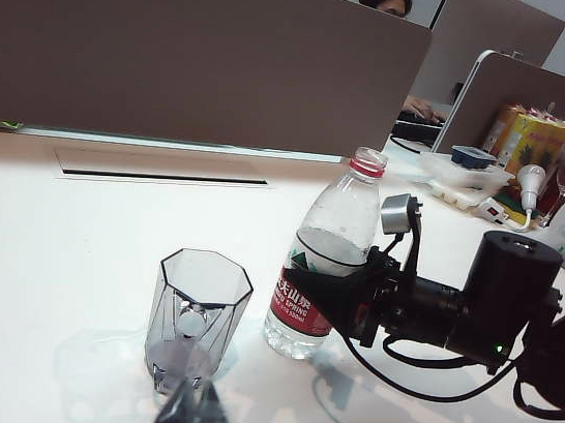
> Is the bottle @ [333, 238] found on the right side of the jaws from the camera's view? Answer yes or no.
Yes
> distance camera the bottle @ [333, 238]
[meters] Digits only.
0.424
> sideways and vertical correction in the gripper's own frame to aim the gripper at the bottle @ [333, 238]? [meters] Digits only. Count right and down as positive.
0.089, 0.148
